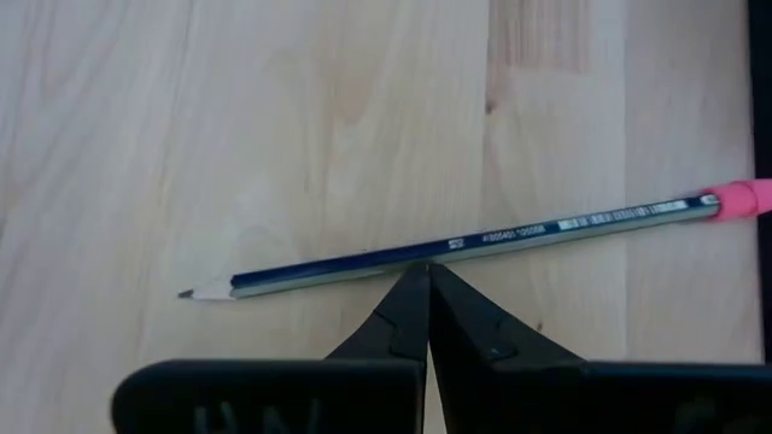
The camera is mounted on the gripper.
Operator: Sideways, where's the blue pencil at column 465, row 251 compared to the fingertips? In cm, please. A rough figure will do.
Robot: right: 1 centimetre
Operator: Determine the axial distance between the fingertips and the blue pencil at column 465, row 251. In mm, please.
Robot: 7 millimetres
